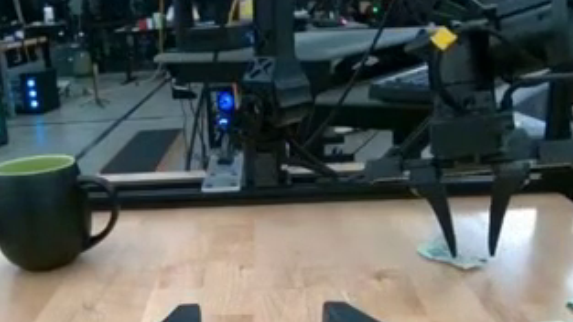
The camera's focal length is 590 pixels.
Input: depth from camera for the spot at 332,37
Answer in a sentence.
Output: The picture puts the spot at 332,37 at a depth of 118.2 centimetres.
Input: Compare the depth of the spot at 242,118 and the spot at 129,15. Which is farther? Answer in a sentence.
Output: Of the spot at 242,118 and the spot at 129,15, the camera is farther from the spot at 129,15.
Input: Seen from the camera, which is farther off, the spot at 178,121 or the spot at 264,209? Answer in a sentence.
Output: Of the spot at 178,121 and the spot at 264,209, the more remote from the camera is the spot at 178,121.
Input: What is the distance between the camera and the spot at 286,244? Tell me briefly.
Output: The spot at 286,244 is at a depth of 62.9 centimetres.
